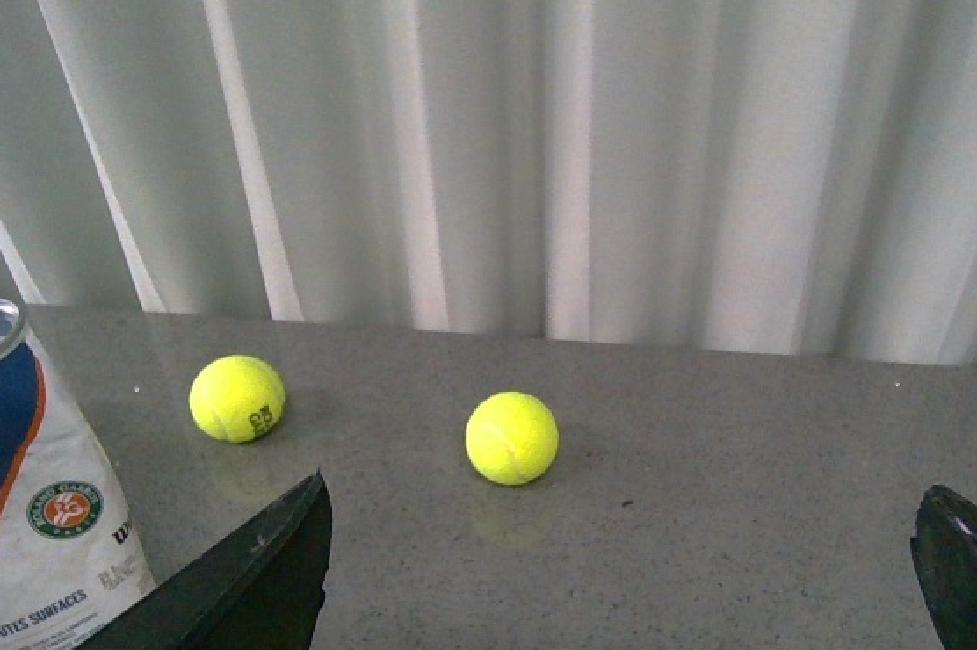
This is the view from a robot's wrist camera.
Moving straight along its axis, the tool tip reaches the level of the can after 13.8 cm.
In the gripper's camera frame, the direction toward the can is down.
Measured sideways from the fingers, the position of the can is 22.1 cm left.
